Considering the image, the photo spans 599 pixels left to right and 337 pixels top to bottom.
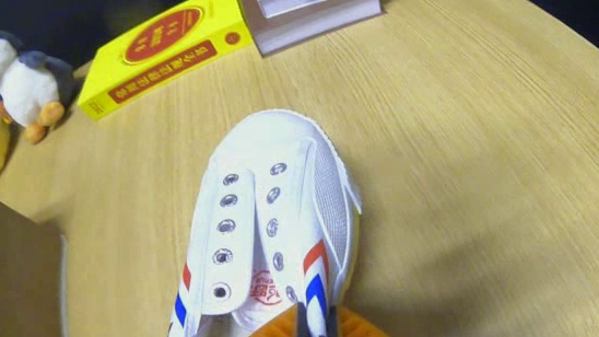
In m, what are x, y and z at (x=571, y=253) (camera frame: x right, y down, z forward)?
(0.170, 0.063, 0.173)

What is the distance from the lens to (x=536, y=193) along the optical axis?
0.675ft

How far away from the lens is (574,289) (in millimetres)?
159

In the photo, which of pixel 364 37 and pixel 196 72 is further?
pixel 196 72

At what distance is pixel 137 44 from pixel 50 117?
0.198 meters

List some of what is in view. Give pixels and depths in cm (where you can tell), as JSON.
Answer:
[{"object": "wooden table", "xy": [536, 171], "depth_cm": 21.4}, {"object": "white canvas shoe", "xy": [272, 215]}, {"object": "penguin toy", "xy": [18, 80], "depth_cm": 43.0}, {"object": "yellow book", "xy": [165, 49], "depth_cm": 42.1}]

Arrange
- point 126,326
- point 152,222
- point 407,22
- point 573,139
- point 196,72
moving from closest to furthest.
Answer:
point 573,139 → point 126,326 → point 152,222 → point 407,22 → point 196,72

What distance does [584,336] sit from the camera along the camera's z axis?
139 mm

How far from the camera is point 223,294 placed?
14.6cm

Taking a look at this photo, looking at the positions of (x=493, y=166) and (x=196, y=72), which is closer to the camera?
(x=493, y=166)

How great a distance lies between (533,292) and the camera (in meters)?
0.171

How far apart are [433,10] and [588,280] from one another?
0.360 metres

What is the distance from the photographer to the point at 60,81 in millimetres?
492

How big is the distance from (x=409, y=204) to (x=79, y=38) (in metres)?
0.777

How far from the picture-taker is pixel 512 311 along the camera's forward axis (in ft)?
0.558

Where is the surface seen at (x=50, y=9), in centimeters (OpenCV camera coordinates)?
(-53.9, -38.4, 55.6)

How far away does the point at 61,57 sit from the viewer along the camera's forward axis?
658 millimetres

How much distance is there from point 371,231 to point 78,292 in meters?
0.290
